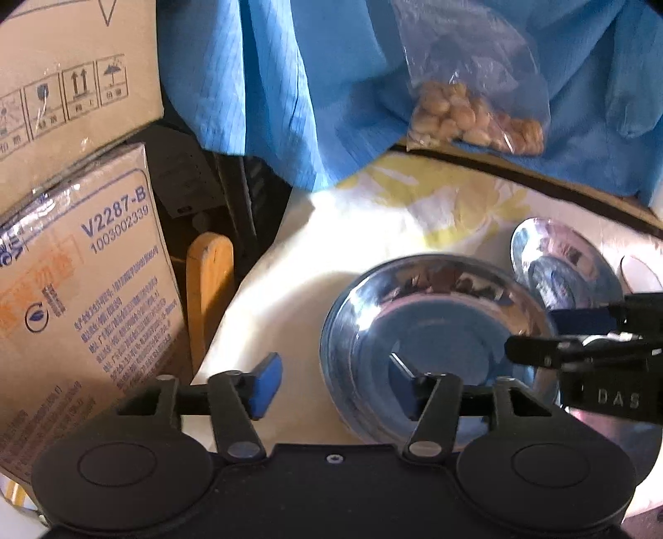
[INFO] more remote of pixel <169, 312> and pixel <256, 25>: pixel <169, 312>
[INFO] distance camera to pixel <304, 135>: 21.5 cm
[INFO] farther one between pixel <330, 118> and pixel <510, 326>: pixel <330, 118>
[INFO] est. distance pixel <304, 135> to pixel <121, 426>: 21.9 cm
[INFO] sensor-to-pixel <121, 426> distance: 5.8 cm
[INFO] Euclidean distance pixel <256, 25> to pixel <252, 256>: 20.0 cm
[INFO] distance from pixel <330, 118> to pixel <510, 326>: 26.7 cm
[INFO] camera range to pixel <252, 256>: 28.2 cm
